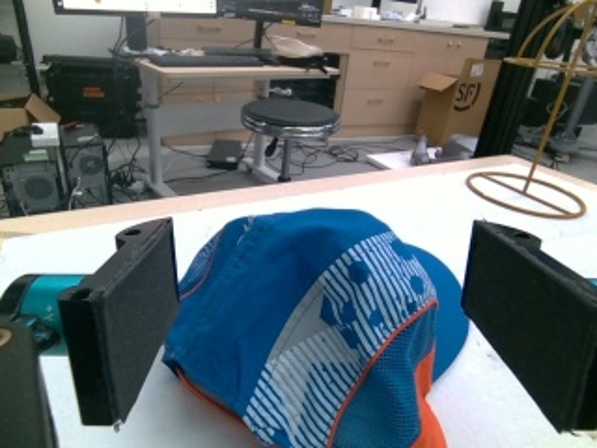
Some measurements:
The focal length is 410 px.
Checking: how far is the surface at column 170, row 126 from my camera right now? Give it in centimeters. about 185 centimeters
Find the real distance, not the image one, between the surface at column 485, row 28 and the surface at column 170, row 126. Give it in centimeters. about 297 centimeters
distance camera the surface at column 476, row 94
Give it in centimeters. about 285 centimeters
How distant is the surface at column 411, row 290 from the surface at column 456, row 23? Give it in centimeters. about 370 centimeters
From the camera, how far is the surface at column 411, row 290? Give it in centimeters. about 20 centimeters
What is the depth value of the surface at column 271, row 56? Give it in centimeters. about 169 centimeters
